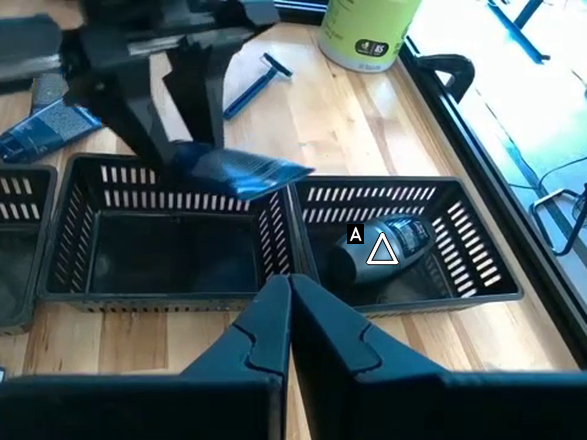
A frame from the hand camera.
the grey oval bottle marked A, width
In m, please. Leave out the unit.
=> 0.044
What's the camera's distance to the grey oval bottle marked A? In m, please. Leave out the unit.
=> 0.289
